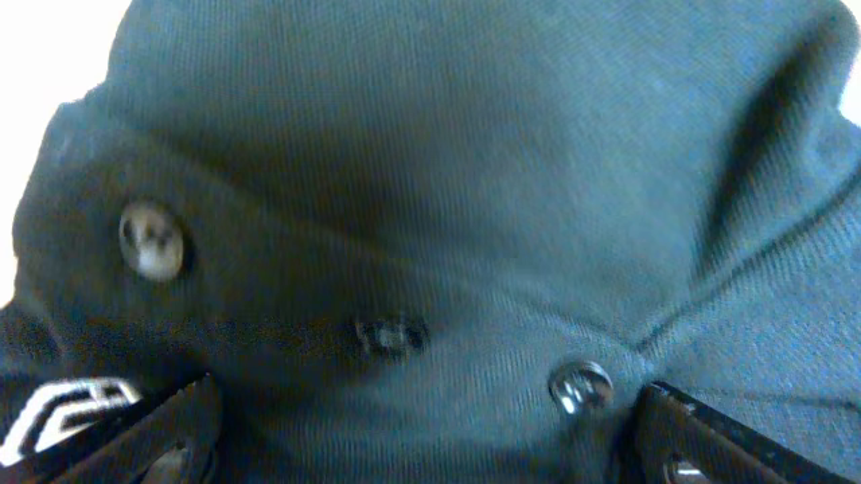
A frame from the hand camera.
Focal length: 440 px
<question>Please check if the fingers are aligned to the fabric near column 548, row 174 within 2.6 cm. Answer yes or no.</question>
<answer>no</answer>
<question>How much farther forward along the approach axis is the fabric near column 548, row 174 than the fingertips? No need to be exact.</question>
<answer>About 2 cm, forward only.</answer>
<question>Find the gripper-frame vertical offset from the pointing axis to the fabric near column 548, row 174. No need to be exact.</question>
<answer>It's 4 cm up in the gripper's frame.</answer>
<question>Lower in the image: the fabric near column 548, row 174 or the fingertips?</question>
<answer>The fingertips are lower in the image.</answer>
